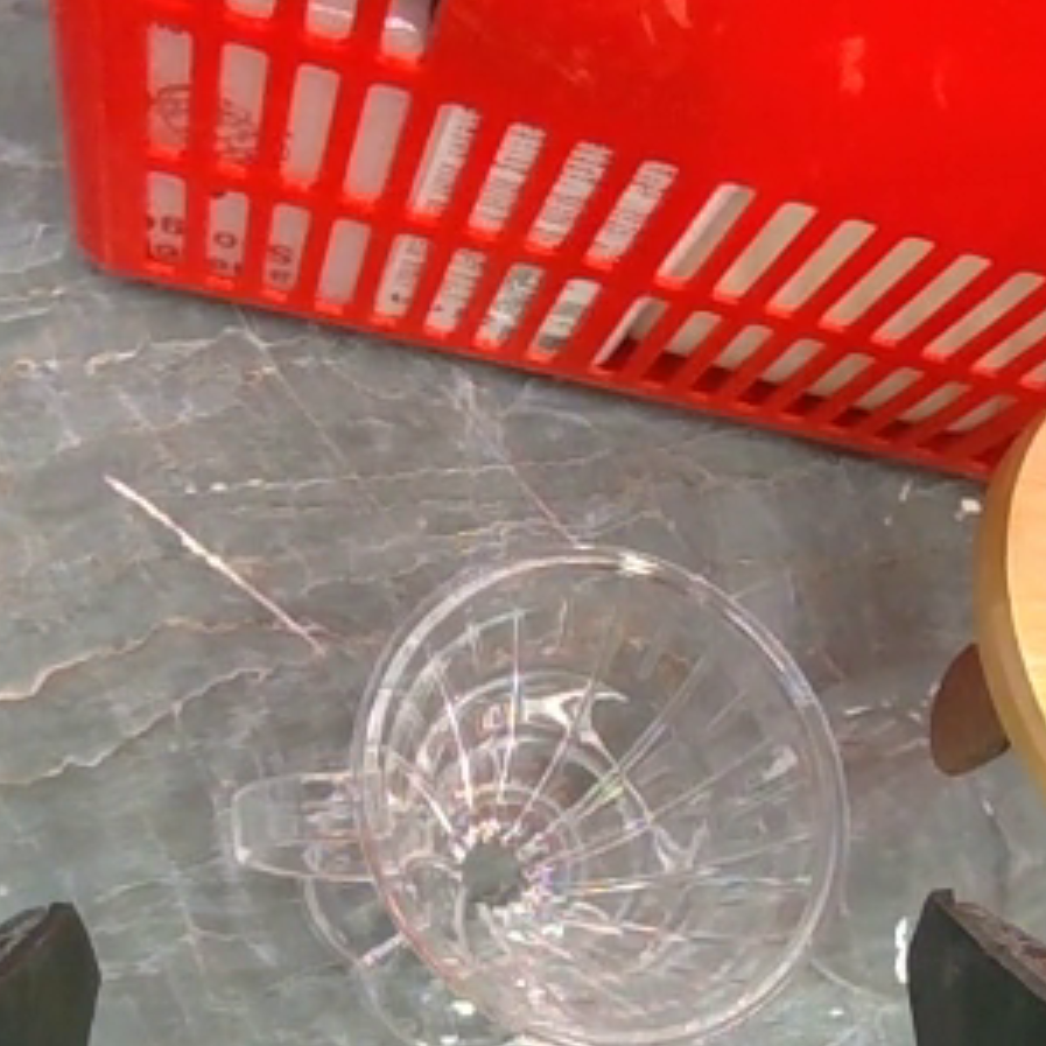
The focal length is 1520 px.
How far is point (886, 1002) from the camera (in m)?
0.40
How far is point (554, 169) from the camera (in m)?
0.32
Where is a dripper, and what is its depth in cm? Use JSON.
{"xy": [589, 806], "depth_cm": 36.6}
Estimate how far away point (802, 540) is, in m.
0.44
